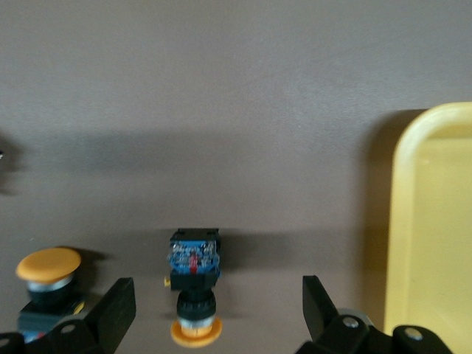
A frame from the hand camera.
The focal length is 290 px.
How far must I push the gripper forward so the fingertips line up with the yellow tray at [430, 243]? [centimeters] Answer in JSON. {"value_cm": 5.8}
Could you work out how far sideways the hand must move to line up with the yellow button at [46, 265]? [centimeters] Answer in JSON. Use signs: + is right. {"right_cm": -12.7}
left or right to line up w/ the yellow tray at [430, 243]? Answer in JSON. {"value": "right"}
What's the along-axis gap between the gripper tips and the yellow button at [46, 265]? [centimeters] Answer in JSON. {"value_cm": 4.2}
